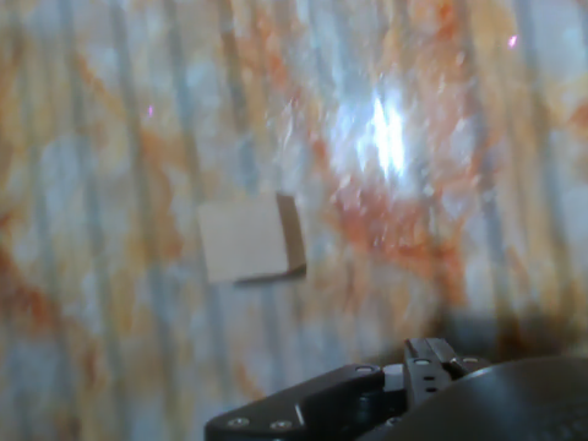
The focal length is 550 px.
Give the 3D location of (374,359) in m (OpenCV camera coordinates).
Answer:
(0.063, 0.109, 0.430)

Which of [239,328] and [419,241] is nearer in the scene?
[419,241]

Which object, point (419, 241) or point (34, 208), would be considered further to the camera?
point (34, 208)

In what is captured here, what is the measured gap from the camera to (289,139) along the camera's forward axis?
44.0cm

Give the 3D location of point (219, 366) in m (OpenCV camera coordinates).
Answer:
(-0.060, 0.119, 0.455)

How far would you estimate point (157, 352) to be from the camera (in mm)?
465

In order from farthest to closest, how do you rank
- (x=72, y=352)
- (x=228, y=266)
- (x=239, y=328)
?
(x=72, y=352), (x=239, y=328), (x=228, y=266)

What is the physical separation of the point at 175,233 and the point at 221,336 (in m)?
0.091

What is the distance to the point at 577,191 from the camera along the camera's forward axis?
39.8cm

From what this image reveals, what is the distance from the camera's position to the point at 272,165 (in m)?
0.443

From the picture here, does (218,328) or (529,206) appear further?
(218,328)

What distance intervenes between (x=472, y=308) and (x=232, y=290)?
0.189 metres

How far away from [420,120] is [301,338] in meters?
0.195

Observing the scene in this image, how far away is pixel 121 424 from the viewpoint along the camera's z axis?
1.556 ft

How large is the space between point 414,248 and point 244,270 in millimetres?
133

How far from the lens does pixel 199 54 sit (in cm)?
45.4

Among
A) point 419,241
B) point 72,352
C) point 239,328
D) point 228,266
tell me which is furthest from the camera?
point 72,352

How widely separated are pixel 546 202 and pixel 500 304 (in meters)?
0.084

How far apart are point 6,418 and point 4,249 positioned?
14.6 centimetres

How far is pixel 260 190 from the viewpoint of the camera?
0.445 m

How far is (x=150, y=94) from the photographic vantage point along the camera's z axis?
1.515 feet

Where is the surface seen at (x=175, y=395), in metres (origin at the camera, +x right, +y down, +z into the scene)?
(-0.096, 0.143, 0.463)

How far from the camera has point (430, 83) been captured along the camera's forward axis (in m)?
0.419
